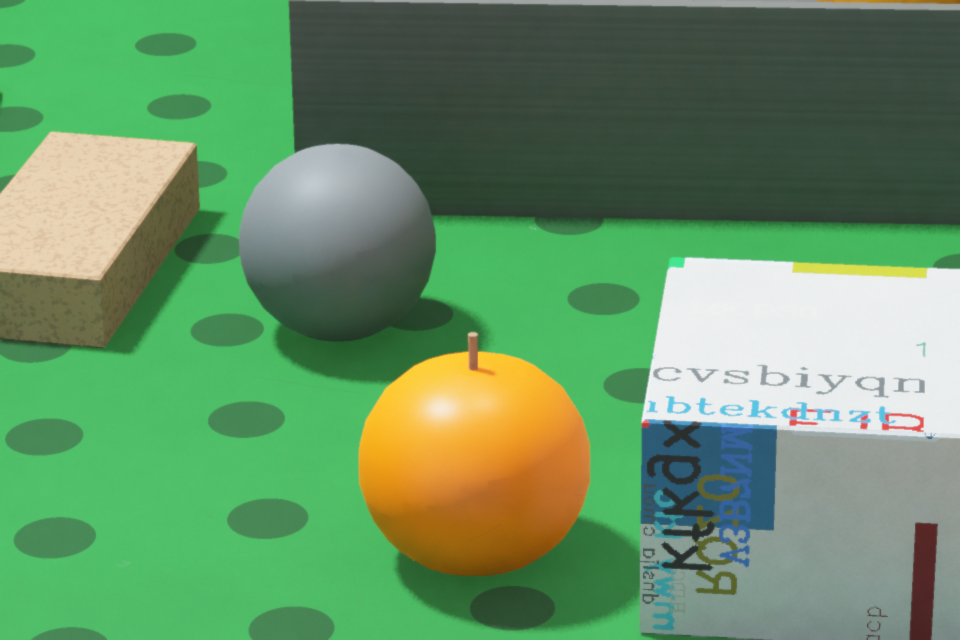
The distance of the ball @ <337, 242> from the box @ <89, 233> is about 94 mm.
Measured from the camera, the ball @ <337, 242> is 1033 mm away.
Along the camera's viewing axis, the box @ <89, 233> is 1084 mm out.
